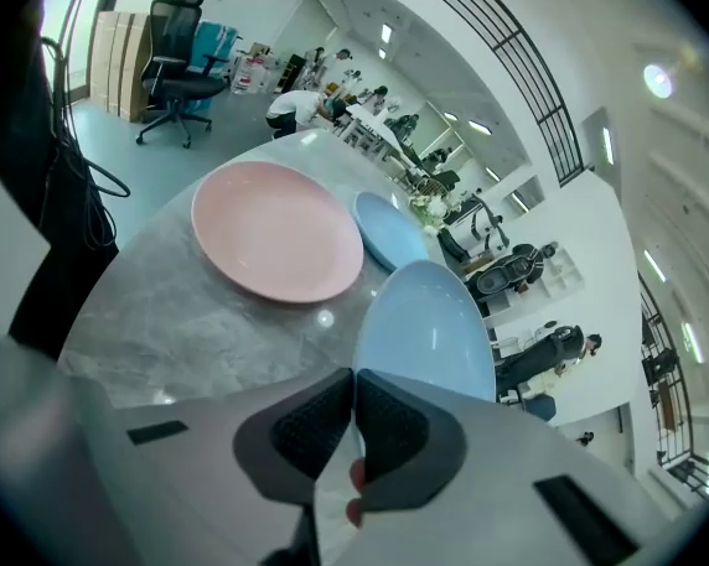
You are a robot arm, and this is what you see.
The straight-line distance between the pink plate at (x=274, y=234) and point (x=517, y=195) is 293 inches.
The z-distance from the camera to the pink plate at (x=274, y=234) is 10 inches.
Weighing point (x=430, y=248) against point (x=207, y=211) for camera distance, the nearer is point (x=207, y=211).
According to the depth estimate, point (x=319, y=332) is 9 inches from the camera.
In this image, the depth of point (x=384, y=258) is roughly 14 inches.
